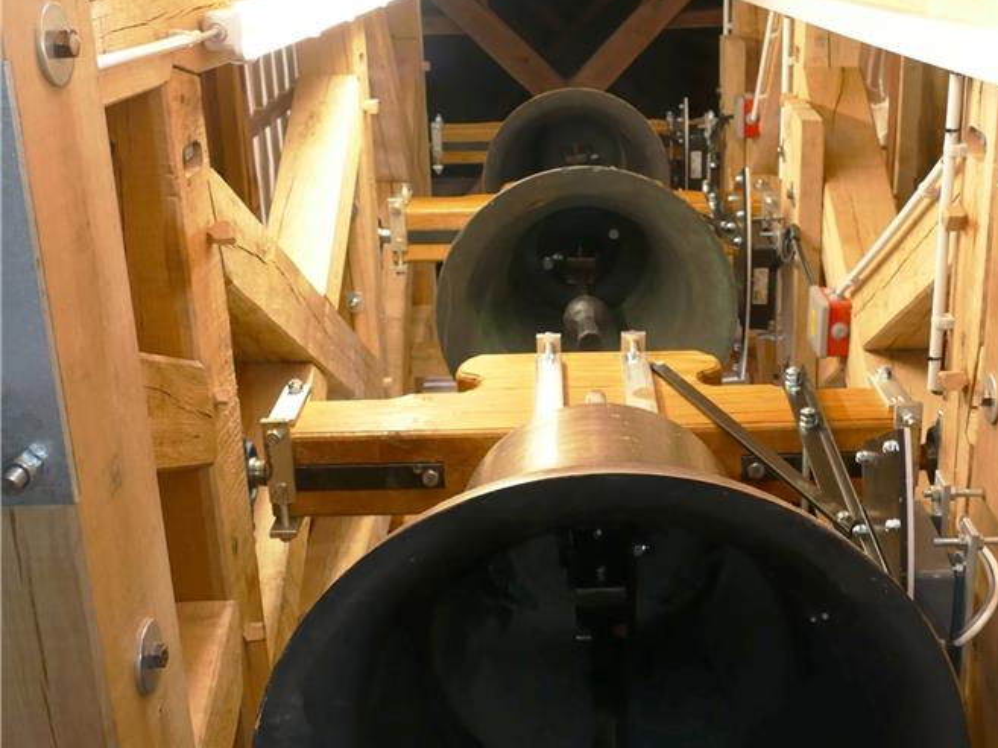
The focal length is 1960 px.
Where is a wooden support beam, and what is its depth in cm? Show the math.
Position in the image: (515, 406)
Opposite edges: (296, 443), (871, 393)
Size in pixels = √((871 - 296)² + (443 - 393)²) = 577 px
Real size ≈ 102.6 cm
Distance = focal length × real size / size in pixels = 1960 × 102.6 / 577 = 348.5 cm
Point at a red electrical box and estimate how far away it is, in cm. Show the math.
Position in the image: (828, 323)
Opposite edges: (824, 286), (833, 354)
Size in pixels = √((833 - 824)² + (354 - 286)²) = 69 px
Real size ≈ 14.7 cm
Distance = focal length × real size / size in pixels = 1960 × 14.7 / 69 = 417.6 cm
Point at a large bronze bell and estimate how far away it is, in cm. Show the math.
Position in the image: (584, 268)
Opposite edges: (441, 274), (726, 265)
Size in pixels = √((726 - 441)² + (274 - 265)²) = 285 px
Real size ≈ 68.5 cm
Distance = focal length × real size / size in pixels = 1960 × 68.5 / 285 = 471.1 cm
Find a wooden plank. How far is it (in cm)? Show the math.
Position in the image: (208, 341)
Opposite edges: (172, 76), (245, 733)
Size in pixels = √((245 - 172)² + (733 - 76)²) = 661 px
Real size ≈ 118.1 cm
Distance = focal length × real size / size in pixels = 1960 × 118.1 / 661 = 350.2 cm
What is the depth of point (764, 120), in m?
6.378
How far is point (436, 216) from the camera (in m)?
5.829
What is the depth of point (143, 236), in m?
3.374
